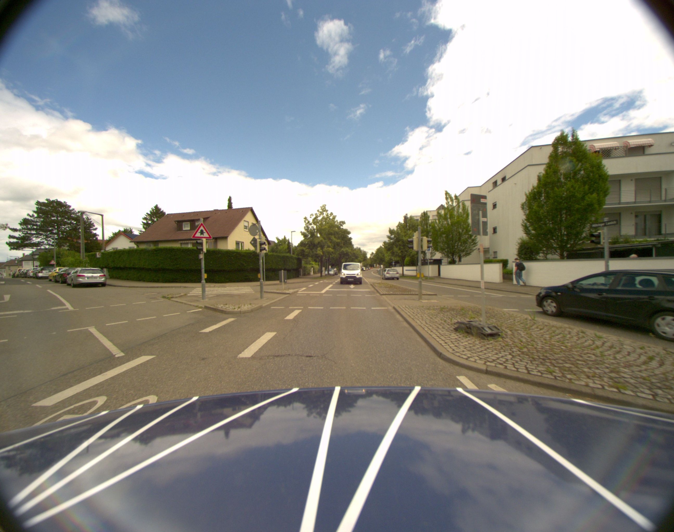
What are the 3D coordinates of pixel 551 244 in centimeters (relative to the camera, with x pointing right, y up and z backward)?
(1464, 165, -1628)

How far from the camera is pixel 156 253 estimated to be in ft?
64.1

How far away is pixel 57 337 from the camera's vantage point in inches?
239

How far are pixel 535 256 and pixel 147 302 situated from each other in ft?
85.8

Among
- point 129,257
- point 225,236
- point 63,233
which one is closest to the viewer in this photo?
point 129,257

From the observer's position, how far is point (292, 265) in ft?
92.4

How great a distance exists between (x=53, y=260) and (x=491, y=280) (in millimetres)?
71450

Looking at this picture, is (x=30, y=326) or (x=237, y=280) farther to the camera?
(x=237, y=280)

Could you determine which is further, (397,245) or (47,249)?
(47,249)

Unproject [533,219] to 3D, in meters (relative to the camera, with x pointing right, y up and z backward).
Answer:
(13.43, 3.38, -16.29)

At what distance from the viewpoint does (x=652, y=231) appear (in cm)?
2069

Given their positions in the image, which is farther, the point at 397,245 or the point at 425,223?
the point at 425,223

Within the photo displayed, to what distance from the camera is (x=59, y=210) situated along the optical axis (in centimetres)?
5535

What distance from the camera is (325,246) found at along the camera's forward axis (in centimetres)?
3122

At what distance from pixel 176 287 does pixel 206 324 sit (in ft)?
44.0

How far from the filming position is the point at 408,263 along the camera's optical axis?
50.7 metres

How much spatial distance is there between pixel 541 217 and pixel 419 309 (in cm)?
1360

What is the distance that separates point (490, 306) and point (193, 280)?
21.2 metres

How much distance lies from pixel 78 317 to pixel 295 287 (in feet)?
40.0

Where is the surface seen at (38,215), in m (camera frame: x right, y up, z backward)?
(-69.29, 12.31, -54.65)

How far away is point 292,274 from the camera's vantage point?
29.7 metres

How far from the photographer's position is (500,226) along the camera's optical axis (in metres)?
26.3

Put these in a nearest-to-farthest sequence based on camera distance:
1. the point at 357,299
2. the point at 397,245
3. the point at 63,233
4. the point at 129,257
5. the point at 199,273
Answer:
the point at 357,299 → the point at 199,273 → the point at 129,257 → the point at 397,245 → the point at 63,233
